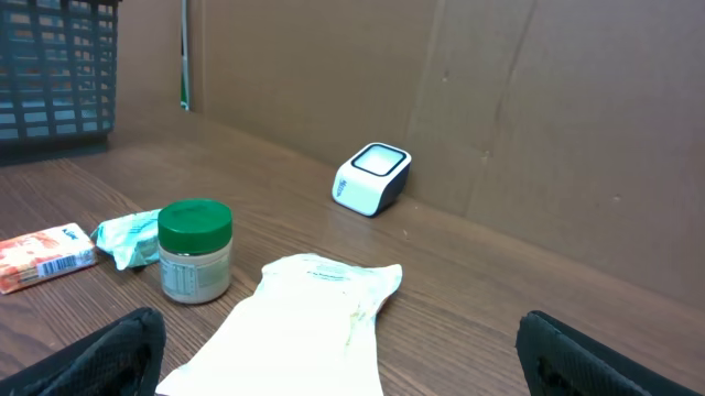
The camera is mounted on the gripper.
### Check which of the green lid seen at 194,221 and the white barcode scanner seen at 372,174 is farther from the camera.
the white barcode scanner

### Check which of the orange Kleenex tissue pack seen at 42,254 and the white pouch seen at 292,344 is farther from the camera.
the orange Kleenex tissue pack

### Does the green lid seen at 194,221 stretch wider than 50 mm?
yes

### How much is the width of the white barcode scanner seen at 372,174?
approximately 110 mm

